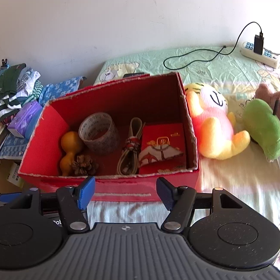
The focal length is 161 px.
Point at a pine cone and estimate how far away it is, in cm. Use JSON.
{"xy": [84, 165], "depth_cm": 30.6}
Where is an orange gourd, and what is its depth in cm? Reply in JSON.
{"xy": [70, 148], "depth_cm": 34.8}
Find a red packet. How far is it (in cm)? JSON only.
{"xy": [162, 148], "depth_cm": 25.5}
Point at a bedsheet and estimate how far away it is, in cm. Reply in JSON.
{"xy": [233, 172], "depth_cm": 24.8}
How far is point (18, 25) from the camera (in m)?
0.49
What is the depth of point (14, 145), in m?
0.54
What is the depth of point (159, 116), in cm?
35.4
